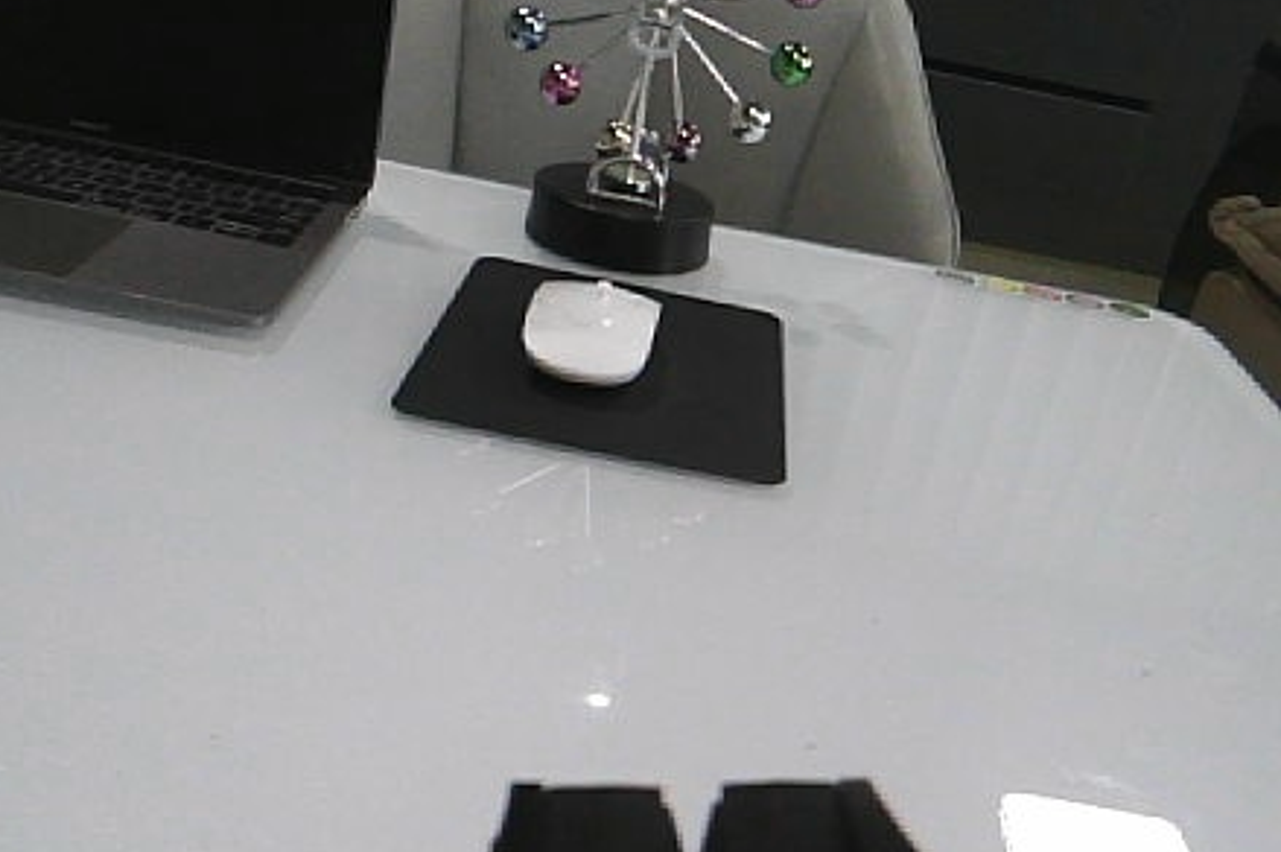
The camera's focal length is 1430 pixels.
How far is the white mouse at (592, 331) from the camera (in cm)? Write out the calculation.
Actual size ~ 5.7 cm
Endpoints: (525, 315), (650, 346)
Apparent size = sqrt((650 - 525)**2 + (346 - 315)**2) = 129 px
Distance from the camera = focal length * actual size / apparent size = 1430 * 5.7 / 129 = 63.2 cm
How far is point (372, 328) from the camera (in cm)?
64.7
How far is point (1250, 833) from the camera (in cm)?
43.7
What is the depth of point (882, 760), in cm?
43.4
